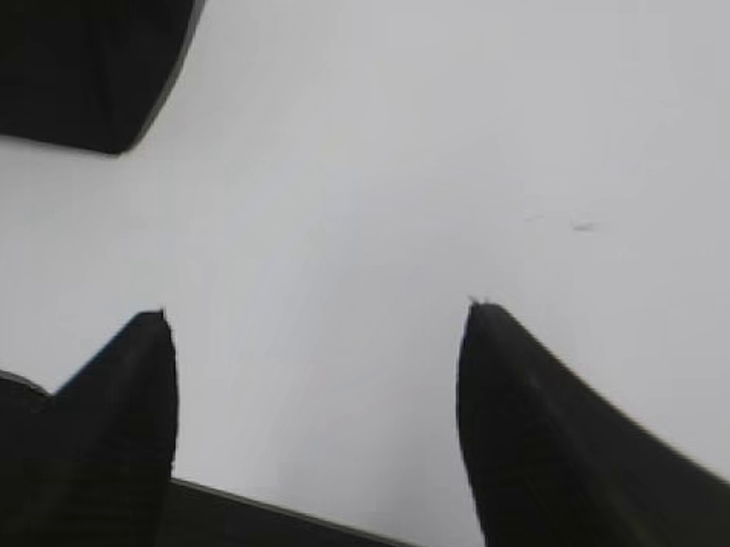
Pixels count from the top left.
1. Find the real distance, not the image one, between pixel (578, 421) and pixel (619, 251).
352mm
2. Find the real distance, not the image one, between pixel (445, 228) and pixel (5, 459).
348mm
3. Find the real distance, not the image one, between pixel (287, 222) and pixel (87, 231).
106mm
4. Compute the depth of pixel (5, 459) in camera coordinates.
78mm
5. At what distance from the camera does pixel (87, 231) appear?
395mm
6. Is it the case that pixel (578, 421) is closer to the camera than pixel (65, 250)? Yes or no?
yes
